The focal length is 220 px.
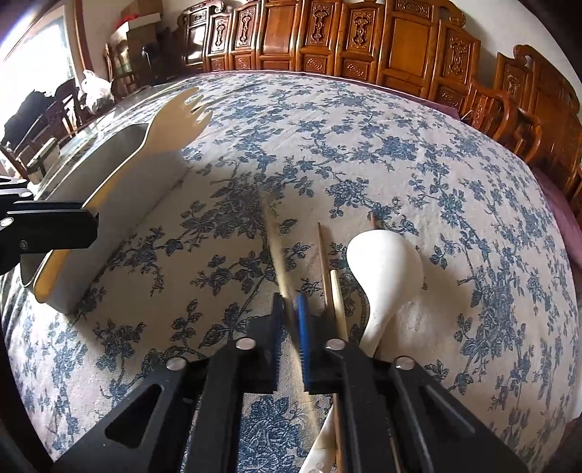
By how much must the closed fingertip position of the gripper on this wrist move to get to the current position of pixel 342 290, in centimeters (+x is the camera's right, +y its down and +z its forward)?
(3.2, -0.9, 0.7)

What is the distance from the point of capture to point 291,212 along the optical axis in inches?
6.86

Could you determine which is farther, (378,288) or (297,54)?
(297,54)

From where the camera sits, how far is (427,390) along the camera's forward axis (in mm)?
51

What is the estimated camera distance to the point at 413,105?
35.8cm

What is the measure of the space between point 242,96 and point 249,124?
15.8cm

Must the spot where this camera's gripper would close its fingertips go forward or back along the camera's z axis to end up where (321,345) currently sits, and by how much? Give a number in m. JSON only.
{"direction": "back", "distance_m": 0.048}

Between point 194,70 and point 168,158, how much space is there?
1.707m

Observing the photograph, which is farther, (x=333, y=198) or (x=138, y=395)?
(x=333, y=198)

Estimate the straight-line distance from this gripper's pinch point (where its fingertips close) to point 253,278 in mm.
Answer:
31

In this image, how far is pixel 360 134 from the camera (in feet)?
0.828

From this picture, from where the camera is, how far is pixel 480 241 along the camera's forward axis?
155mm

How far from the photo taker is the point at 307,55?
0.874 metres

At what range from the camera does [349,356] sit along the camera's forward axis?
0.072 m

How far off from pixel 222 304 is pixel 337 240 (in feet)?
0.294

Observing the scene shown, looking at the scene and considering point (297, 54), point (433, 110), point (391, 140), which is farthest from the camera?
point (297, 54)

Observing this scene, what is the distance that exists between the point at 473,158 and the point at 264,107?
1.137 feet

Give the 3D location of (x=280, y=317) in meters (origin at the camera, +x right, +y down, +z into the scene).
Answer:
(-0.004, 0.034, 0.102)

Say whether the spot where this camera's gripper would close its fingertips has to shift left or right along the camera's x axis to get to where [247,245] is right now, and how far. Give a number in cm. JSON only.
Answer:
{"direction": "left", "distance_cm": 3.1}

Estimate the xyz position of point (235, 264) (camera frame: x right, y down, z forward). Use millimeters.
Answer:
(-37, 13, 148)

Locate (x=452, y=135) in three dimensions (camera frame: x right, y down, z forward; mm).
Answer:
(289, -195, 283)

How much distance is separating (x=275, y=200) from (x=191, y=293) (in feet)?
0.322

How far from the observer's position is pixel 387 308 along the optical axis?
107mm

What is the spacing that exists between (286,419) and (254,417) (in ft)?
0.056

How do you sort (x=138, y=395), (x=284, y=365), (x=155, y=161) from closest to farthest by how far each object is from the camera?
(x=138, y=395) < (x=284, y=365) < (x=155, y=161)

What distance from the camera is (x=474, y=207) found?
0.179 m

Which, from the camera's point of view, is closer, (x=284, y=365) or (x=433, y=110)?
(x=284, y=365)
